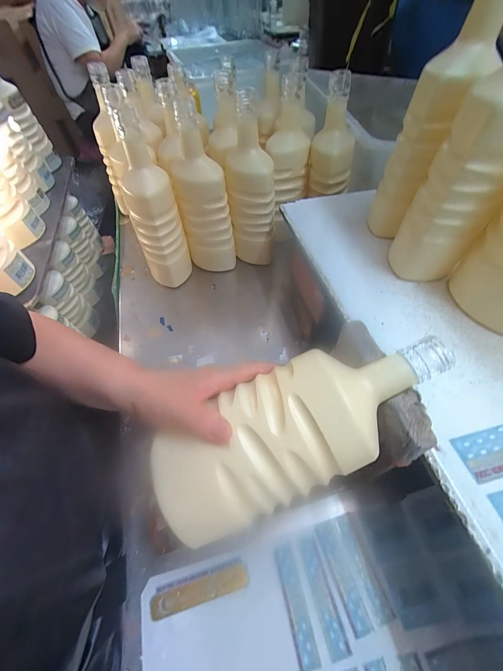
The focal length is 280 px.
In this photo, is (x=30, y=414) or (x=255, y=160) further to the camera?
(x=255, y=160)

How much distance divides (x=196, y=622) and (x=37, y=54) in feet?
6.533

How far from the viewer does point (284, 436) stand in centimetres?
21.3

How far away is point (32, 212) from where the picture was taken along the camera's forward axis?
0.558 meters

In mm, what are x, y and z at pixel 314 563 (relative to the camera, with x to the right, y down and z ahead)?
(62, 224, 285)

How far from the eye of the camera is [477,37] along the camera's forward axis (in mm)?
255

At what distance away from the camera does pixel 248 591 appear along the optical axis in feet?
0.910

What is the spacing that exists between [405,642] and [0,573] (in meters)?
0.317

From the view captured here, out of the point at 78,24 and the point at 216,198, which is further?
the point at 78,24

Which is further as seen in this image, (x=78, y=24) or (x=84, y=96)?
(x=84, y=96)

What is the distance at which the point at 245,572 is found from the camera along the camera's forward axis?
0.932 ft

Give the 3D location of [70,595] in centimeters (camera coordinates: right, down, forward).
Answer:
(-11.8, 16.8, 18.7)

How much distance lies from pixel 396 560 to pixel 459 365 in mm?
200

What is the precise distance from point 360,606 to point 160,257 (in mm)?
484

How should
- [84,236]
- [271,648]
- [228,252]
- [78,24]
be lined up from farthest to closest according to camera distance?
[78,24], [84,236], [228,252], [271,648]

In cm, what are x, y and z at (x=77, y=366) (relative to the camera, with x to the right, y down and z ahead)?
(-18.2, 3.2, 29.5)

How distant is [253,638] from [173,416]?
217mm

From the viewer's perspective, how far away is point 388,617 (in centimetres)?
26.2

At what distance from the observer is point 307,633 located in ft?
0.849

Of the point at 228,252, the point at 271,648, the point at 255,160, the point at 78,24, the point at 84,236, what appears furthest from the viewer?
the point at 78,24

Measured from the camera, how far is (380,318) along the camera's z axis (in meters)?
0.311

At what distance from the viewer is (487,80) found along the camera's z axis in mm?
233

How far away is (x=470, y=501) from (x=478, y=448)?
0.042 meters
